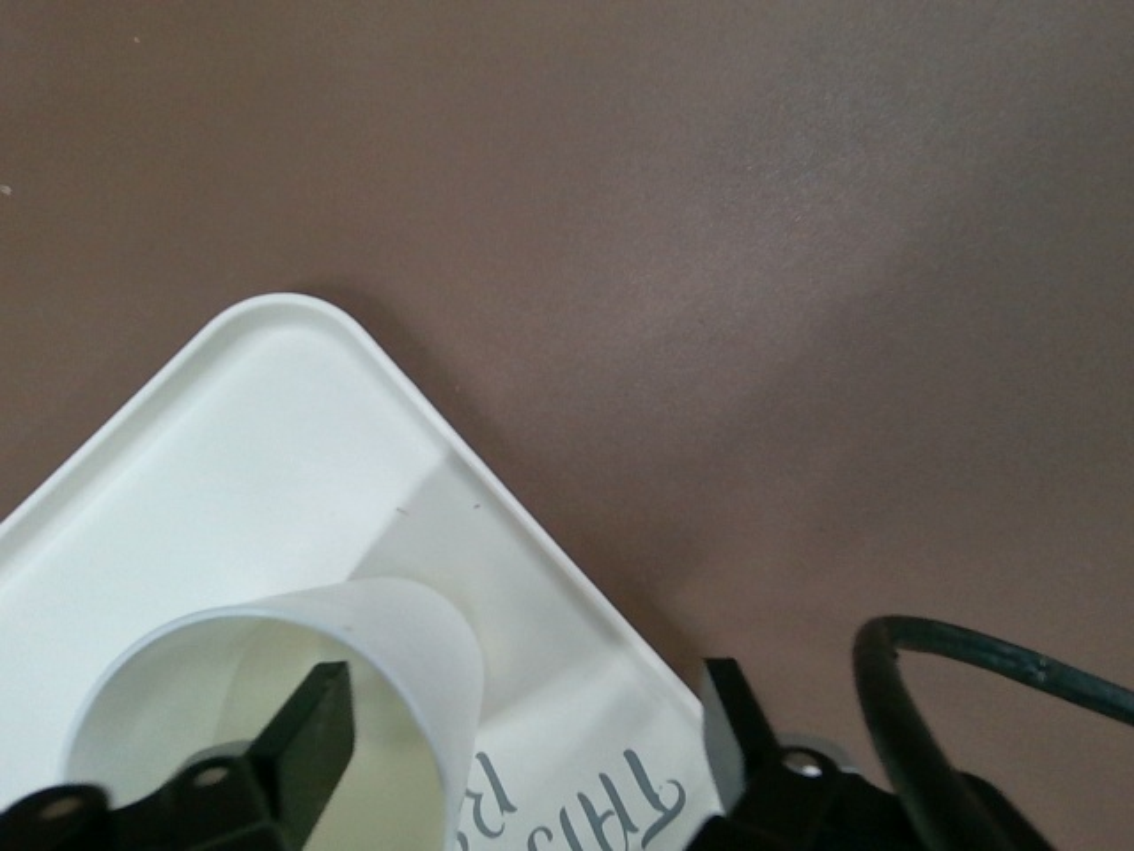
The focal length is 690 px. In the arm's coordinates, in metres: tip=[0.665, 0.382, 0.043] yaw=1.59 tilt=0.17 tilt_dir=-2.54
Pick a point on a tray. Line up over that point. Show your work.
Tray: at (268, 444)
Where the gripper would land: (547, 632)
Gap right in the image ≈ -0.085 m
Gap up in the image ≈ 0.057 m
Image right, in the arm's axes = (cos(yaw), sin(yaw)) = (cos(1.59), sin(1.59)) = (-0.019, 1.000)
Image up, in the arm's axes = (-sin(yaw), cos(yaw)) = (-1.000, -0.019)
Move = gap right × image right + gap up × image up = -0.085 × (-0.019, 1.000) + 0.057 × (-1.000, -0.019) = (-0.055, -0.086) m
Target = tip + move = (0.665, 0.382) + (-0.055, -0.086) = (0.610, 0.296) m
Length of the move = √((-0.055)² + (-0.086)²) = 0.102 m
Lined up before moving (within 0.02 m)? 0.102 ≥ 0.02, so no
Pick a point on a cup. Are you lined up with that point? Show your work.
Cup: at (399, 646)
Where the gripper would land: (547, 632)
Gap right in the image ≈ -0.024 m
Gap up in the image ≈ 0.013 m (as if seen from straight overhead; perspective puts the point's pixel below the landing spot)
Image right, in the arm's axes = (cos(yaw), sin(yaw)) = (cos(1.59), sin(1.59)) = (-0.019, 1.000)
Image up, in the arm's axes = (-sin(yaw), cos(yaw)) = (-1.000, -0.019)
Move = gap right × image right + gap up × image up = -0.024 × (-0.019, 1.000) + 0.013 × (-1.000, -0.019) = (-0.013, -0.024) m
Target = tip + move = (0.665, 0.382) + (-0.013, -0.024) = (0.652, 0.358) m
Length of the move = √((-0.013)² + (-0.024)²) = 0.027 m
Lined up (within 0.02 m)? 0.027 ≥ 0.02, so no
